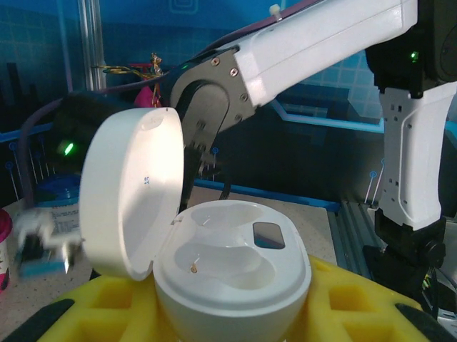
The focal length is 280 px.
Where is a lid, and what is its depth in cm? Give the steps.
Pixel: (132, 215)
Endpoints: (122, 276), (139, 108)
Size in pixels = sqrt((139 - 122)**2 + (276 - 108)**2) = 169 px
True size ~ 3.9 cm
Depth = focal length * true size / size in pixels = 280 * 3.9 / 169 = 6.5 cm
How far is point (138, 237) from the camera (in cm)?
7.1
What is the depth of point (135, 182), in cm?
7.4
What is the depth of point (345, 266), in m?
0.522
